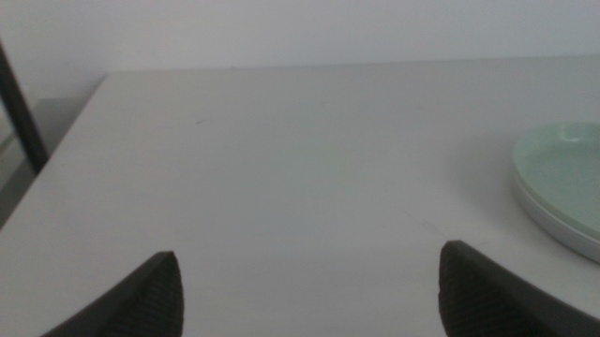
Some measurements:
Along the gripper's pointing direction, the dark pole lies ahead of the fingertips by 283 mm.
Compared with the jaws, the dark pole is off to the left.
